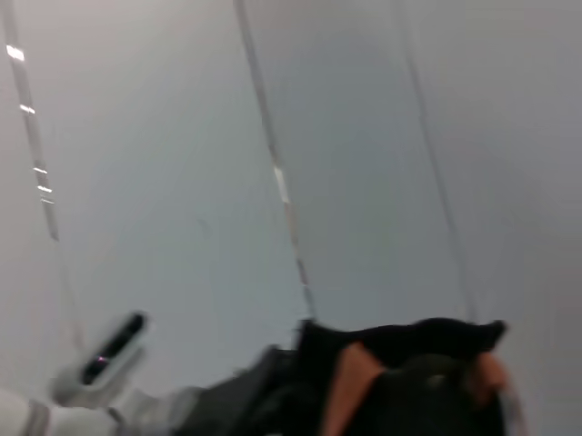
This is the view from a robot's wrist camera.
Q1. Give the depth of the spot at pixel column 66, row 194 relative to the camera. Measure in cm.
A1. about 88.1 centimeters

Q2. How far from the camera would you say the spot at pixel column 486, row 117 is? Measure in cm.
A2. about 62.4 centimeters

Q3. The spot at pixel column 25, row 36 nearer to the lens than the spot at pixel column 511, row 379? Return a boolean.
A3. false

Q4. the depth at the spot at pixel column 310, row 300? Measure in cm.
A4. about 103.0 centimeters

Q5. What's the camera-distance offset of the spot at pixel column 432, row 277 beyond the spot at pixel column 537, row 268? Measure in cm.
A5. about 14.3 centimeters

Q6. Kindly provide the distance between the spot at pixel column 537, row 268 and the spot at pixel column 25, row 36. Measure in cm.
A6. about 81.8 centimeters

